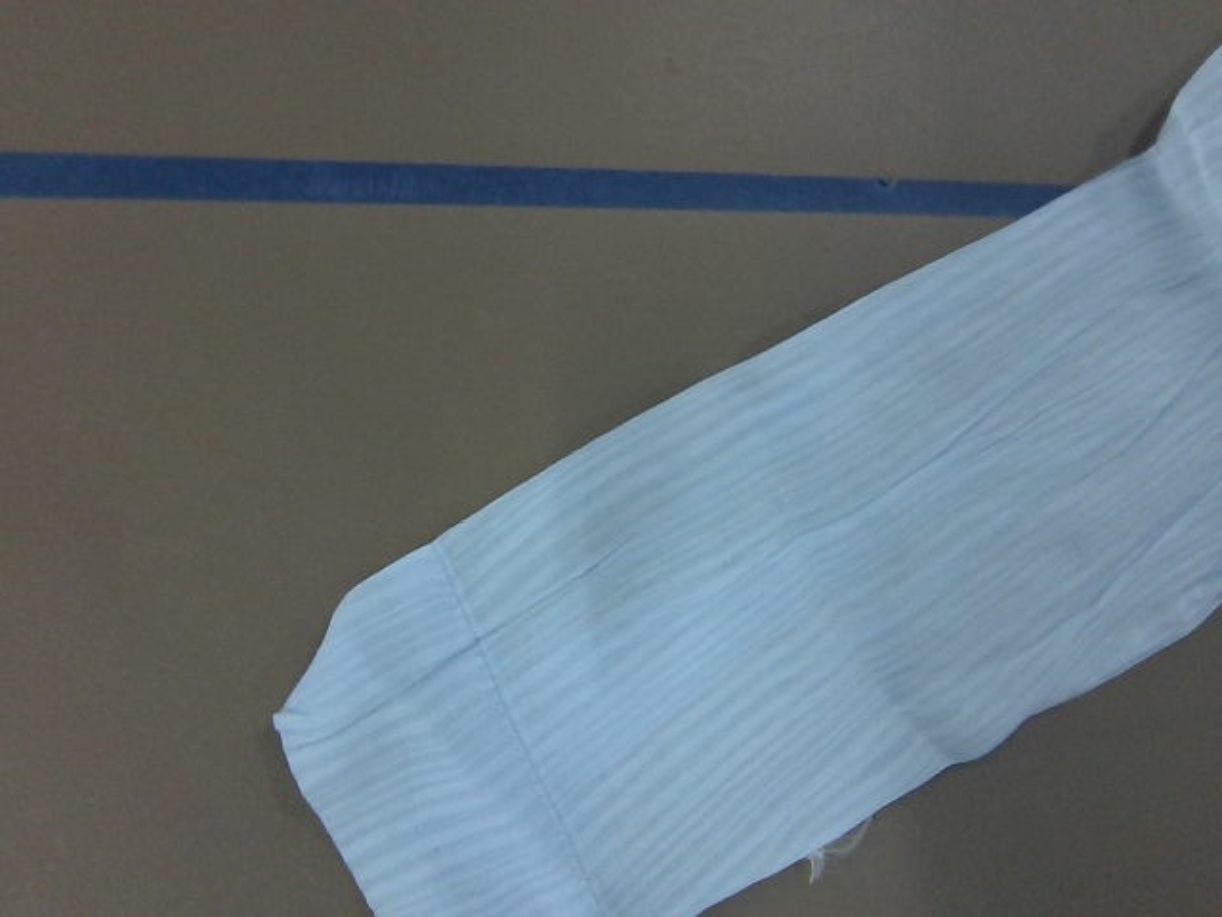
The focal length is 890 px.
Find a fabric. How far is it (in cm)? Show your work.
Pixel: (808, 583)
Edge pixels: (728, 369), (968, 757)
Apparent size = sqrt((968 - 728)^2 + (757 - 369)^2) = 456 px
Actual size: about 12.7 cm
Depth = focal length * actual size / apparent size = 890 * 12.7 / 456 = 24.8 cm
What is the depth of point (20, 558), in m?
0.19
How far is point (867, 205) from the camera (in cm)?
24.3
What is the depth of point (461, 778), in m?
0.21
